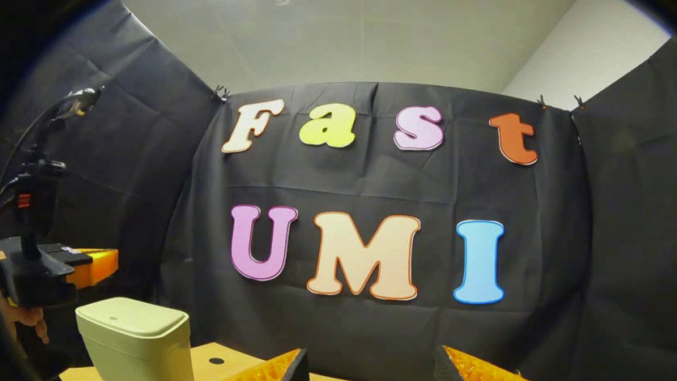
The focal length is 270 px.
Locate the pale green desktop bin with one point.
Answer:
[134, 345]

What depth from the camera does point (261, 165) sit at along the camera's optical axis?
1091mm

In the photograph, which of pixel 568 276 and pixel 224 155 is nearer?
pixel 568 276

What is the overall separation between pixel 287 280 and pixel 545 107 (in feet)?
4.61

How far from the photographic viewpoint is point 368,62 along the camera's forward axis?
2.25 m

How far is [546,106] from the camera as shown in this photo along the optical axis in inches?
36.98

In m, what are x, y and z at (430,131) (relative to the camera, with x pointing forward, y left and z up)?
(0.982, -0.344, 0.275)

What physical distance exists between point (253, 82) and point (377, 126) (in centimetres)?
214.1

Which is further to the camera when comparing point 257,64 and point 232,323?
point 257,64

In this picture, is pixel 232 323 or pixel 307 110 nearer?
pixel 232 323

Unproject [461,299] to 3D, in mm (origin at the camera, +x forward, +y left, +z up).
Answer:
(644, -353, -339)

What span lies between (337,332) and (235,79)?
9.295 feet

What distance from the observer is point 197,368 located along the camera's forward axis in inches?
21.85

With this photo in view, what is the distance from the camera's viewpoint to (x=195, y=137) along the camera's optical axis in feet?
4.25

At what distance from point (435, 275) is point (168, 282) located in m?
1.13

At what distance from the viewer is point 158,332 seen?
29.2 cm

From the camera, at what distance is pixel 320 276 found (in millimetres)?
784
